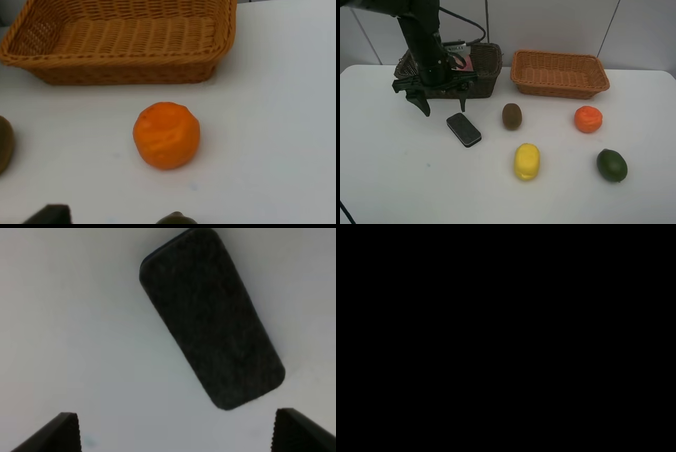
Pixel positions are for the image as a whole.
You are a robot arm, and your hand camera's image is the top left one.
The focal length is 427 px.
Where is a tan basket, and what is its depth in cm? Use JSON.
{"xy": [116, 72], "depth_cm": 53.4}
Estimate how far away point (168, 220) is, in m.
0.371
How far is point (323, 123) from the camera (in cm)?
48.8
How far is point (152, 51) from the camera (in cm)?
61.0
